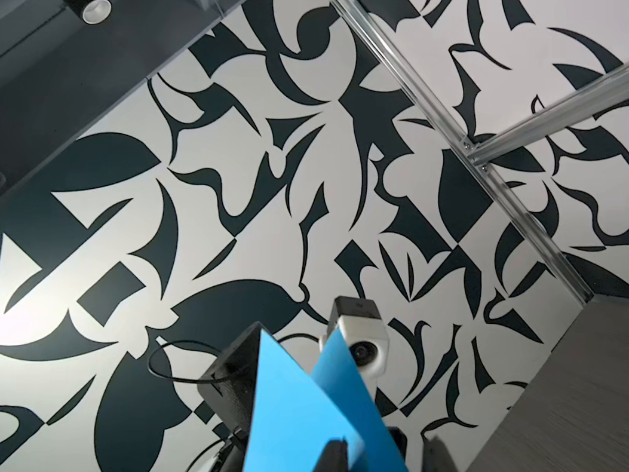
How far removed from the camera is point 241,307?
2.624 ft

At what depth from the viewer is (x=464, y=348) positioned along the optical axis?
82.6 centimetres

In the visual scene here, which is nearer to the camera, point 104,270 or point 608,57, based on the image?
point 608,57

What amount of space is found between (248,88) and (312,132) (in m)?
0.139

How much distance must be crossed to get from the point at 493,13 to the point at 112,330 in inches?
31.00

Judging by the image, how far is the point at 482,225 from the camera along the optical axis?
828mm

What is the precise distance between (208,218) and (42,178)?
26.4 centimetres

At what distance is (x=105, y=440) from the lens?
785 mm

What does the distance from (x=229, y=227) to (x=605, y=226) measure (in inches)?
27.35

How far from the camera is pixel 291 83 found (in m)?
0.805

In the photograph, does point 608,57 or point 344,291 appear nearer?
point 608,57

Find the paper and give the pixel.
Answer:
(298, 425)

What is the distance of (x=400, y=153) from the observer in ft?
2.687

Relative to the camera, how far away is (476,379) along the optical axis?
2.710 feet

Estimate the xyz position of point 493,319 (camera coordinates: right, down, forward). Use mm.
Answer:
(397, 174, 829)

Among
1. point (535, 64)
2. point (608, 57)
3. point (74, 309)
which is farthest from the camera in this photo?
point (74, 309)

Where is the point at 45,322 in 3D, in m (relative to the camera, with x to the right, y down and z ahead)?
(-0.436, 0.134, 0.777)

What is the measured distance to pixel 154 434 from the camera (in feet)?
2.591
